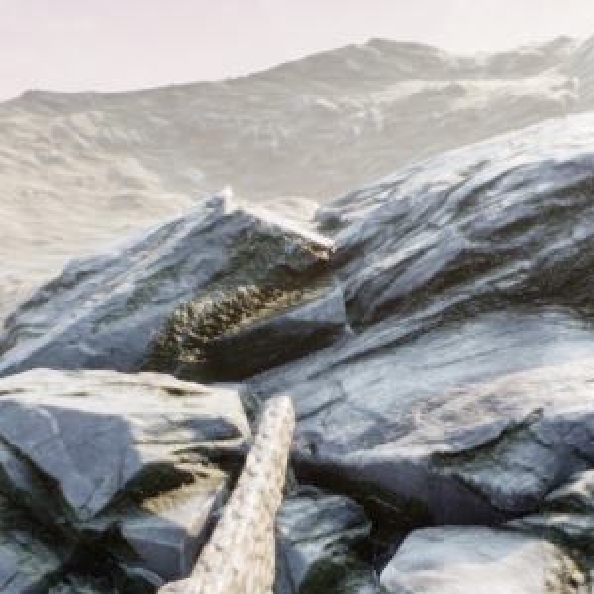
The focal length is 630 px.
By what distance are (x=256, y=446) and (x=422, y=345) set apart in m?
4.49

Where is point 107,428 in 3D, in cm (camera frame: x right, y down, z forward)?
(-286, 208, 1020)

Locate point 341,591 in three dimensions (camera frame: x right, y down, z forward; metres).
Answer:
(0.69, 4.42, 9.24)

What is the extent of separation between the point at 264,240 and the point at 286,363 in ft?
11.6

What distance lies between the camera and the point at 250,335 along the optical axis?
14826 millimetres

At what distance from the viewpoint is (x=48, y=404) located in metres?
10.6

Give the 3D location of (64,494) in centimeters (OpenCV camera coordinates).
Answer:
(-330, 289, 954)

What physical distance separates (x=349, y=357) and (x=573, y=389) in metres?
5.24

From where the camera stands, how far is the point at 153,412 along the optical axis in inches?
415

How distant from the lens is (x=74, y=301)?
668 inches

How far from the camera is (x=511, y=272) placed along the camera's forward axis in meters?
13.5

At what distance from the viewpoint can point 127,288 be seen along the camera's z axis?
587 inches

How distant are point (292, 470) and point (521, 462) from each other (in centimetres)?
422

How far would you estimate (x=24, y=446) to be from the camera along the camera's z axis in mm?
10114

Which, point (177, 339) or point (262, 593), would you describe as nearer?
point (262, 593)

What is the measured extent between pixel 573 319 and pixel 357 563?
6392 mm

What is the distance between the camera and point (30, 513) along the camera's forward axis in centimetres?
974

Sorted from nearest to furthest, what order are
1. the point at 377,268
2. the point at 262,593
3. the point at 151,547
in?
the point at 262,593, the point at 151,547, the point at 377,268

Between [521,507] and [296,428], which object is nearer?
[521,507]

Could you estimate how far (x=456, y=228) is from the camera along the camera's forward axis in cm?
1488

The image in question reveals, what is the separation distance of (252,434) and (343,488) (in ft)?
8.27

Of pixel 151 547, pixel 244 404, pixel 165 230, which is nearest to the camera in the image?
pixel 151 547

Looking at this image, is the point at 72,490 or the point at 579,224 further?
the point at 579,224
